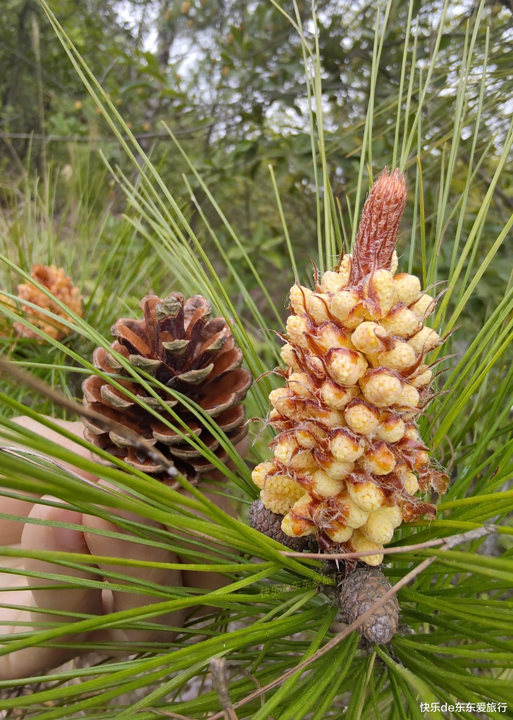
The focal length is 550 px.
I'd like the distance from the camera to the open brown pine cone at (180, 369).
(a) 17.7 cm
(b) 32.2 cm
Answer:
a
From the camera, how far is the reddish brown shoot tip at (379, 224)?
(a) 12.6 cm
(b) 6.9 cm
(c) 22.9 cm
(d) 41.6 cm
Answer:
a
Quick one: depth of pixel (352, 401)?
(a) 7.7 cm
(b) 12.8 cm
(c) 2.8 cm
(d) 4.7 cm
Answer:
b
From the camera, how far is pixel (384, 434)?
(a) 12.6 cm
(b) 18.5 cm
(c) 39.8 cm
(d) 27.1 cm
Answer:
a
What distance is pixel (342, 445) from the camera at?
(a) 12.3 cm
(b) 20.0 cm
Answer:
a
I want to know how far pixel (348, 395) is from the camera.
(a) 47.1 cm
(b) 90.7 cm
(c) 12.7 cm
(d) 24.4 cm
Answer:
c
